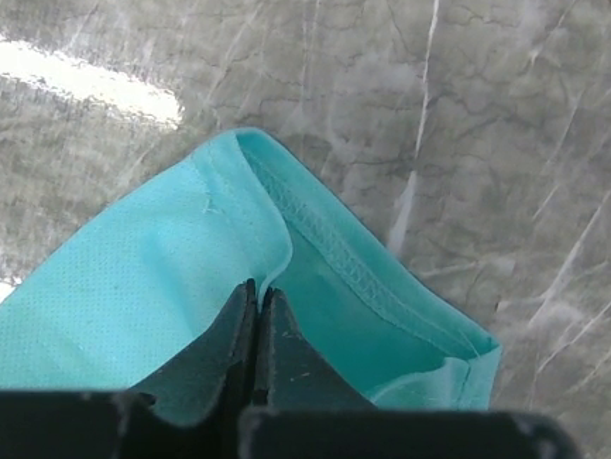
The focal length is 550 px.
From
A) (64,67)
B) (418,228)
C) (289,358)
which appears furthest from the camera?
(418,228)

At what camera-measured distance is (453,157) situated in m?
0.178

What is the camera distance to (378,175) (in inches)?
6.91

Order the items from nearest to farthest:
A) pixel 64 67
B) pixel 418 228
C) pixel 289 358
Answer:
pixel 289 358
pixel 64 67
pixel 418 228

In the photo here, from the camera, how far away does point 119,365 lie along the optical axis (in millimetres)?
171

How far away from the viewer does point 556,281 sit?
0.191 meters

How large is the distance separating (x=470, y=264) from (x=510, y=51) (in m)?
0.069

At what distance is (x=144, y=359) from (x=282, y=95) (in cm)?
9.2

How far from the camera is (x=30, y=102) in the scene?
157 millimetres

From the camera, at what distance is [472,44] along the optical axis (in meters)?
0.172

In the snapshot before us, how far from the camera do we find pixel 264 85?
0.165 metres

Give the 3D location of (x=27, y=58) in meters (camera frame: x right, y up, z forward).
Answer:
(-0.080, 0.049, 0.155)

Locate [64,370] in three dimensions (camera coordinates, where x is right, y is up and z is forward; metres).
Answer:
(-0.076, -0.044, 0.170)

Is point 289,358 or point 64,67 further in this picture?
point 64,67

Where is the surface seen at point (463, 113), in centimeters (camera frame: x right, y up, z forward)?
(5.0, 3.6, 17.5)

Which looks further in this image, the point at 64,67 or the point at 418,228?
the point at 418,228

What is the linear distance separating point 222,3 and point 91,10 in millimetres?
37

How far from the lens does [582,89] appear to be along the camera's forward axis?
17.9 centimetres

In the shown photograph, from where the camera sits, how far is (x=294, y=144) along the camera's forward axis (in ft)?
0.558

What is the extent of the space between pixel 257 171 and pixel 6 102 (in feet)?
0.248

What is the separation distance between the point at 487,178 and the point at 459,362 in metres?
0.063

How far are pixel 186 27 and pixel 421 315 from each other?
117mm
